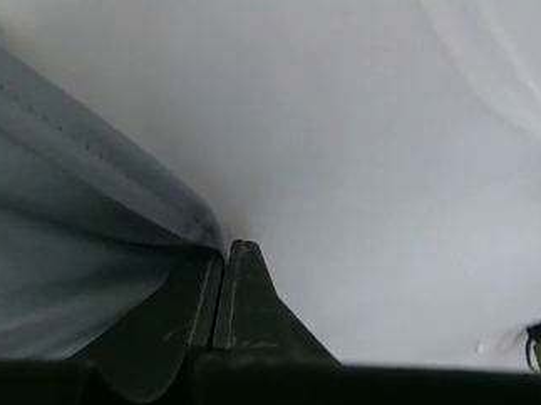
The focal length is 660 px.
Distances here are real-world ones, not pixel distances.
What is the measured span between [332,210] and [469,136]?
0.143 feet

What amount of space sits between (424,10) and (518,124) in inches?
1.68

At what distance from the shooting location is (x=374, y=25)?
0.17 metres

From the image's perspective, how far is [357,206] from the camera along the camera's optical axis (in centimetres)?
19.0

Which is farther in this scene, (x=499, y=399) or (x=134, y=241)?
(x=134, y=241)

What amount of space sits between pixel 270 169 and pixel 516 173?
73 mm

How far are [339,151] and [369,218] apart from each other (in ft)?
0.08

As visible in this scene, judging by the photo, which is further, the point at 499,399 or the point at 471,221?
the point at 471,221

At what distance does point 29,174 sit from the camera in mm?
156

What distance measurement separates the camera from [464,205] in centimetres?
19.7

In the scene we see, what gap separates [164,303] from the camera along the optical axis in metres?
0.10

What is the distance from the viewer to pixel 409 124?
0.18m

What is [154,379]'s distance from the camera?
0.237 ft

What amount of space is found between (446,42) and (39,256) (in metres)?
0.12

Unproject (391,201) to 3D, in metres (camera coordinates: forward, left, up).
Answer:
(0.192, -0.035, 0.000)

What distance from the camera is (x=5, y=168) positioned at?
0.15m

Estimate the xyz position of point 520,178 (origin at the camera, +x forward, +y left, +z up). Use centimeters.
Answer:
(19.4, -7.3, 0.7)

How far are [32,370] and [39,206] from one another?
0.13 metres

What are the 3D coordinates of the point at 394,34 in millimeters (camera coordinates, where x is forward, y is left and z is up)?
(171, -32, 44)

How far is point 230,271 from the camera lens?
118 mm
